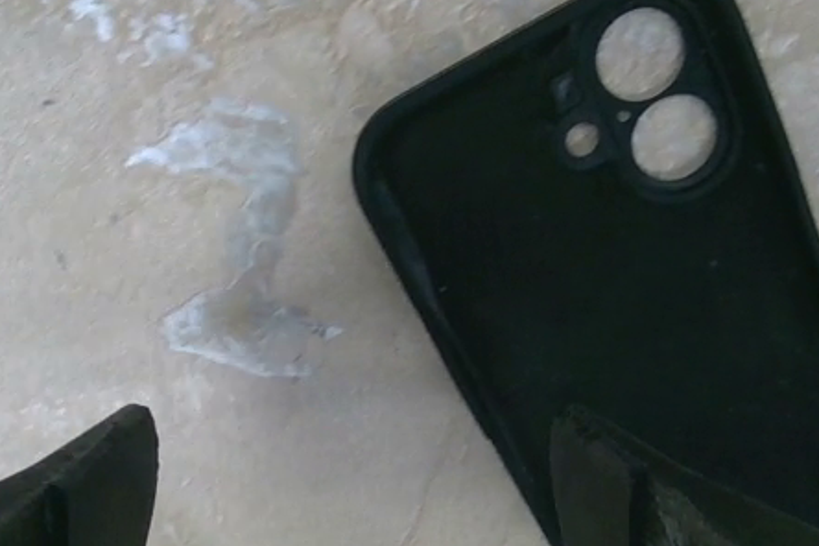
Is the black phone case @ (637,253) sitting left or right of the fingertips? right
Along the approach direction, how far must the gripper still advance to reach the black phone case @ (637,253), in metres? 0.033
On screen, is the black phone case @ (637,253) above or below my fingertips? above
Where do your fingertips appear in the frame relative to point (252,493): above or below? above
